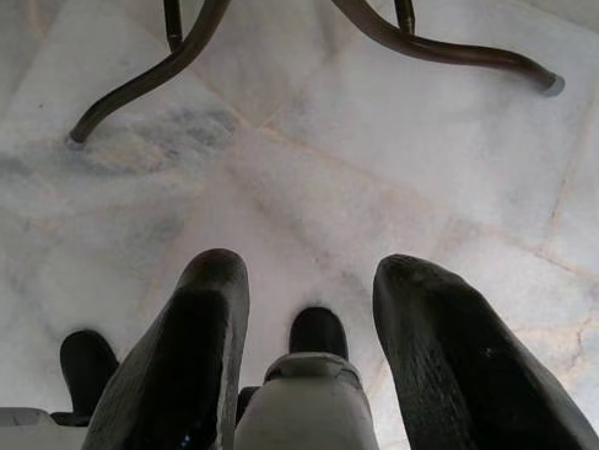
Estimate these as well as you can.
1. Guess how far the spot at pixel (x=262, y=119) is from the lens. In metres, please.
0.678 meters
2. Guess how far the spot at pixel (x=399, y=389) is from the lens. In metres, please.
0.089 meters
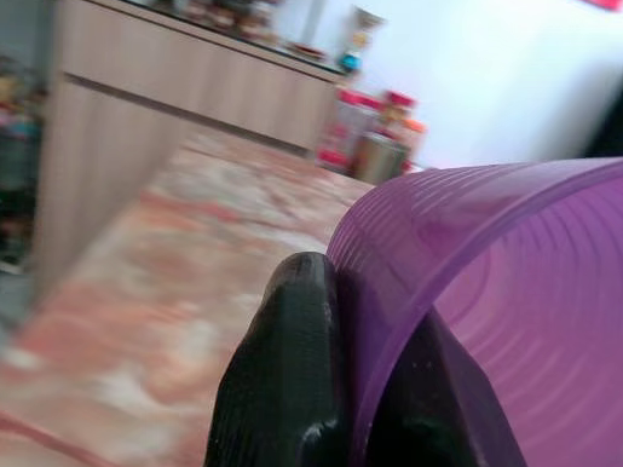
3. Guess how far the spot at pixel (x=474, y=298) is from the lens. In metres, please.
0.145 meters
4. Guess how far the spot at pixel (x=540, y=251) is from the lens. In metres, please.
0.131 meters
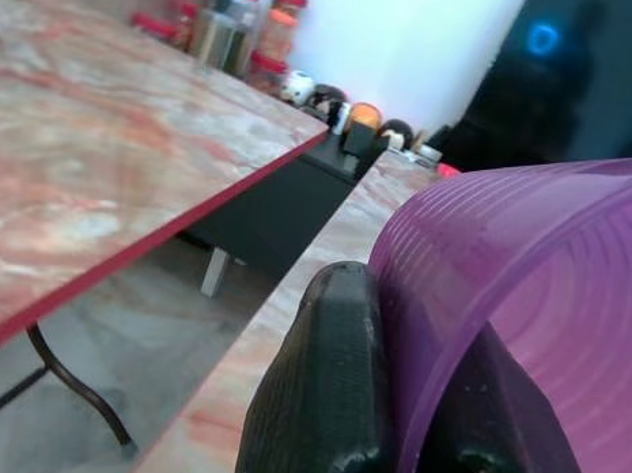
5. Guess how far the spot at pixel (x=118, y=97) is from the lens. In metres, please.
0.652 meters
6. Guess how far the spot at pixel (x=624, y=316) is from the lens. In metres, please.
0.123 meters
